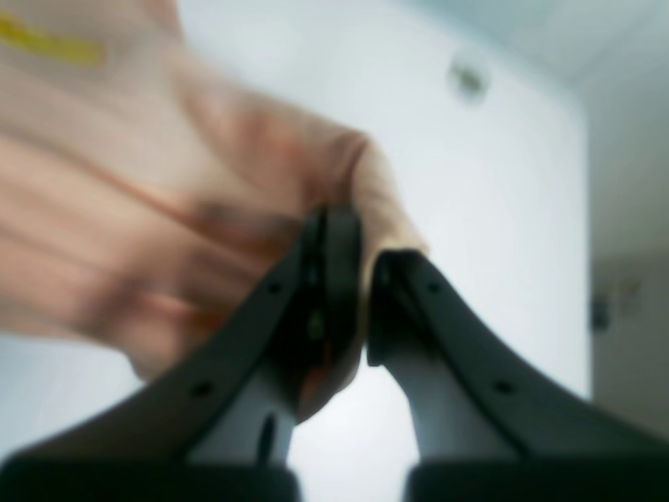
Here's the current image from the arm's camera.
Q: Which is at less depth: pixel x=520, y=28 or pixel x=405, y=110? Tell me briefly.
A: Should be pixel x=405, y=110.
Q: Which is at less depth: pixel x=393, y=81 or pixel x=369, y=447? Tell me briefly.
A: Should be pixel x=369, y=447.
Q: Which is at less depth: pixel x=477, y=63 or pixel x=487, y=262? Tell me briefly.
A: Should be pixel x=487, y=262.
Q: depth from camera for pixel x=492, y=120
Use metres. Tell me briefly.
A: 0.480 metres.
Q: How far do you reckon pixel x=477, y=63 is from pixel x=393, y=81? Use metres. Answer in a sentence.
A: It's about 0.152 metres.
